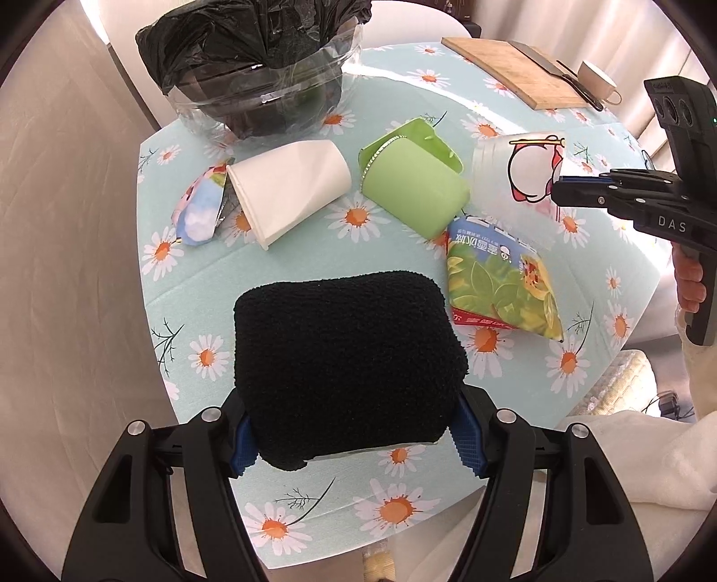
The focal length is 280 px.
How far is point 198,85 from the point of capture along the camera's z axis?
0.158m

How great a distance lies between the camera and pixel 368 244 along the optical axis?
0.234 m

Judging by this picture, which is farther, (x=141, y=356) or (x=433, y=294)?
(x=141, y=356)

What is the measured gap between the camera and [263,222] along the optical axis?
0.189 m

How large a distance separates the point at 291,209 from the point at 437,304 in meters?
0.146

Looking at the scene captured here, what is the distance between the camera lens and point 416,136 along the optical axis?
232mm

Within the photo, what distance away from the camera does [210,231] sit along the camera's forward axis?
0.221m

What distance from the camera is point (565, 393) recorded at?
191 mm

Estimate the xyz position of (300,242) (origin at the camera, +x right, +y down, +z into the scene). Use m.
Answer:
(-0.051, -0.042, 0.235)

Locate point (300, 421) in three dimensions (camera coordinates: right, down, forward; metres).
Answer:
(-0.017, 0.039, 0.075)

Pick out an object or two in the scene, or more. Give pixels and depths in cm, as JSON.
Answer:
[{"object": "black bag", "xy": [256, 76], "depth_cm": 16.5}, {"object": "blue-and-white wrapper", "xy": [200, 211], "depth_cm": 21.0}, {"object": "white paper cup", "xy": [287, 193], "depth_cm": 19.6}, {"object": "green snack packet", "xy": [502, 287], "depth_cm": 18.5}, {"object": "green cup", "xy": [412, 193], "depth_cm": 21.3}, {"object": "black sponge", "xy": [345, 372], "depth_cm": 7.8}]

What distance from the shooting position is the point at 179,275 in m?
0.228

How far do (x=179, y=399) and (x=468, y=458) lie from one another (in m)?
0.233

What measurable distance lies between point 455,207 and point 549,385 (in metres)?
0.180

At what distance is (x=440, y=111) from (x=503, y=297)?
0.851 feet

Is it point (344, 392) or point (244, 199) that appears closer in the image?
point (344, 392)

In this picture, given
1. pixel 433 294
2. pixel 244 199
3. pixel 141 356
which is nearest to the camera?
pixel 433 294

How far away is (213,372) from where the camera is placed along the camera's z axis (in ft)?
0.666
